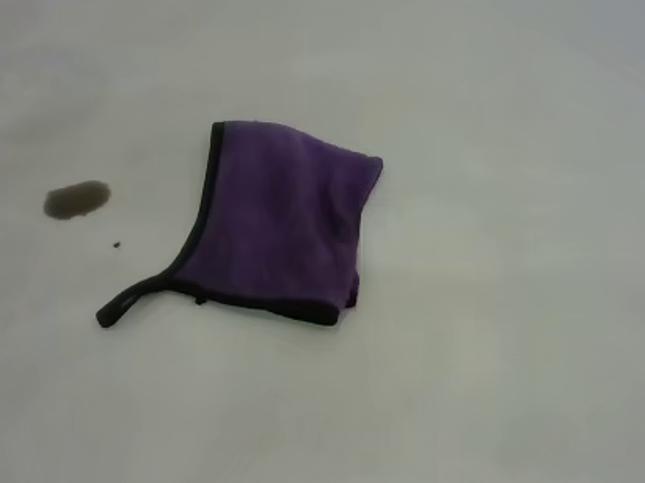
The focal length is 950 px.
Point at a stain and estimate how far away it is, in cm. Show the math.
Position in the image: (68, 203)
Edges: (43, 209), (110, 191)
Apparent span = √((110 − 43)² + (209 − 191)²) = 69 px
True span ≈ 4.2 cm
Distance from the camera = focal length × true span / apparent span = 950 × 4.2 / 69 = 57.8 cm
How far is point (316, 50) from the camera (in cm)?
65.0
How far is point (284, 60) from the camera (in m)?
0.647
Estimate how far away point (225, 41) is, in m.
0.658
